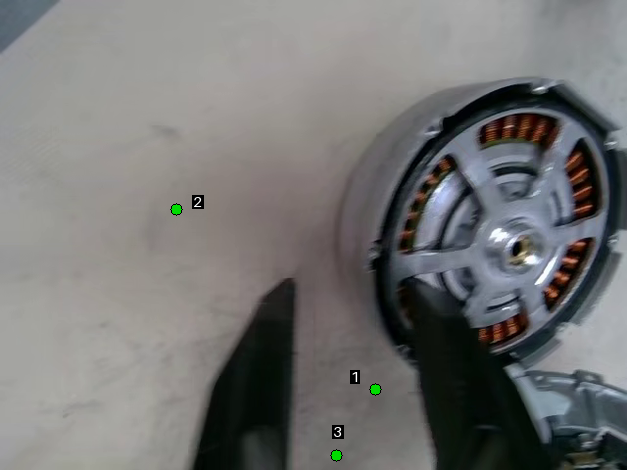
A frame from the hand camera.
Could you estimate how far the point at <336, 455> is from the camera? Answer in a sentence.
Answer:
Along the camera's viewing axis, the point at <336, 455> is 0.142 m out.
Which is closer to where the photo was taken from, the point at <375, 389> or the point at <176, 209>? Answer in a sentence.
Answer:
From the camera's viewpoint, the closer of the point at <375, 389> and the point at <176, 209> is the point at <176, 209>.
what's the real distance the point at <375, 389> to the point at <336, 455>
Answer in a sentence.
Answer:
From the point at <375, 389> to the point at <336, 455> it is 0.029 m.
